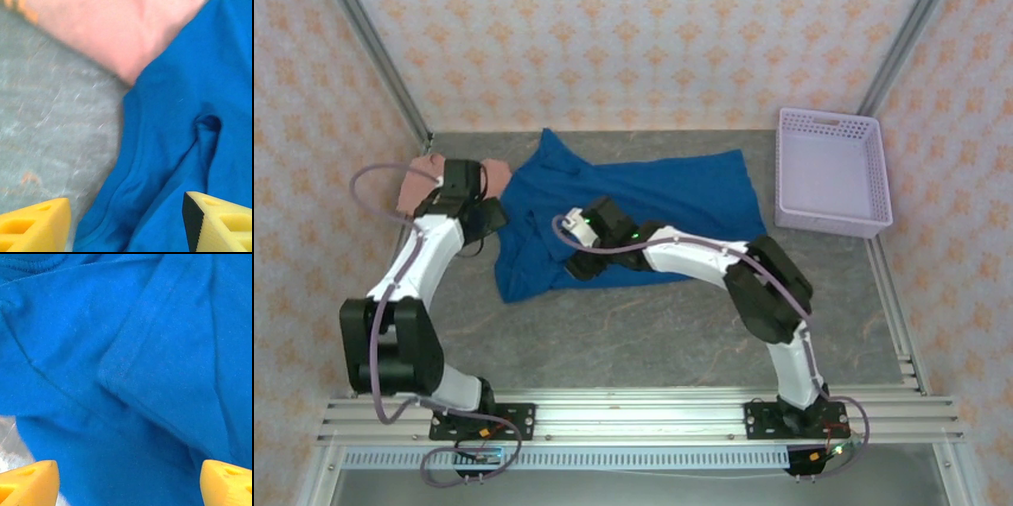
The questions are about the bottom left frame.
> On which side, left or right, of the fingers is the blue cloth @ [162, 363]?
right
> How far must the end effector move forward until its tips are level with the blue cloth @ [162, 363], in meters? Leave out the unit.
0.086
